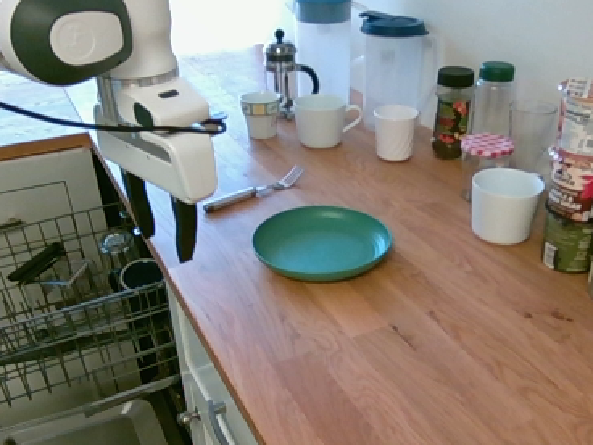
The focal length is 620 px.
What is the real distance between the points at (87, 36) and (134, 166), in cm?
18.7
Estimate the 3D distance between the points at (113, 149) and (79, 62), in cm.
19.2
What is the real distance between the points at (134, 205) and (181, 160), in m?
0.176
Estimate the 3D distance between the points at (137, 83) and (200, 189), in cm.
12.3
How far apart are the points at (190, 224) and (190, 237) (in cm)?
1.9
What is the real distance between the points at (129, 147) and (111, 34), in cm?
16.1
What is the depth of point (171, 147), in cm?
63.1
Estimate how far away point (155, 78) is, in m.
0.639
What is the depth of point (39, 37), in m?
0.534
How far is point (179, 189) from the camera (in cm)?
66.5
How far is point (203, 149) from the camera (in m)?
0.652
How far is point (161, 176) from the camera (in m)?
0.683
